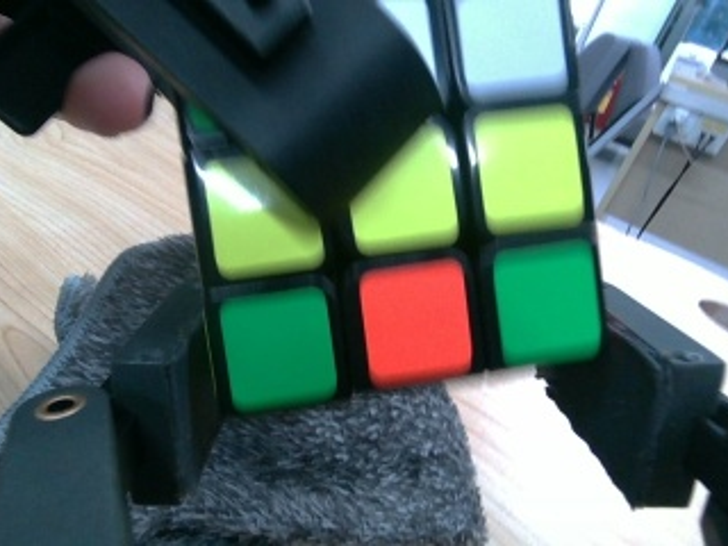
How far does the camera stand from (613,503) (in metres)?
0.21

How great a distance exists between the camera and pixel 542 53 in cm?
6.3

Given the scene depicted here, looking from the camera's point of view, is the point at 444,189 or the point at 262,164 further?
the point at 444,189

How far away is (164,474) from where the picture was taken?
0.08 m

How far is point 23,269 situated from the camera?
0.785 feet

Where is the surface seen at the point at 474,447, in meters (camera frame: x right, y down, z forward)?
(0.049, 0.077, 0.221)

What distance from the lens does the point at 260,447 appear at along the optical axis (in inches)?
5.96

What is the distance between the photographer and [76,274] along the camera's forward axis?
0.25m

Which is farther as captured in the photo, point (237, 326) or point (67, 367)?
point (67, 367)

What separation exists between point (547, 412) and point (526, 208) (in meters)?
0.20

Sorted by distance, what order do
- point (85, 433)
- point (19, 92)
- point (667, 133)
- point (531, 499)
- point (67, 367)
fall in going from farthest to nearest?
point (667, 133) → point (531, 499) → point (67, 367) → point (19, 92) → point (85, 433)

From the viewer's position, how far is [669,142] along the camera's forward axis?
1.37 metres

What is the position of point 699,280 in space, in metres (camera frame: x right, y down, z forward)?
(0.296, 0.007, 0.444)

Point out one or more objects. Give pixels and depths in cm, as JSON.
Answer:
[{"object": "grey fuzzy cloth", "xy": [324, 467], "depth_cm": 15.2}]

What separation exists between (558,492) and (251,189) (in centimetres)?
20.9

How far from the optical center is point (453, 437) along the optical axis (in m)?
0.17

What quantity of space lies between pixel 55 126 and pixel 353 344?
1.325ft

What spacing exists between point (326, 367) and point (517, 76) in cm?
4.7
